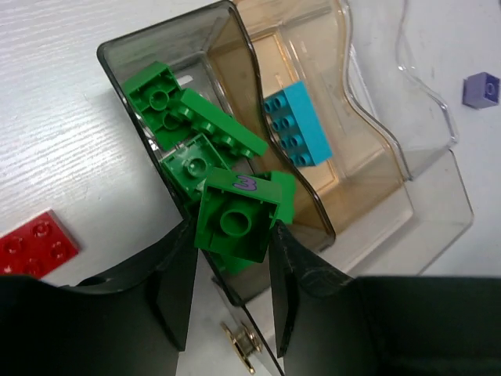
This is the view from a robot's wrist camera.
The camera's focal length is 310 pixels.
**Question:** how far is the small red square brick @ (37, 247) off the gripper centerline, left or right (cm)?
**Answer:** left by 11.4 cm

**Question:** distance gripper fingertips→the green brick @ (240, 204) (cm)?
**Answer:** 2.1 cm

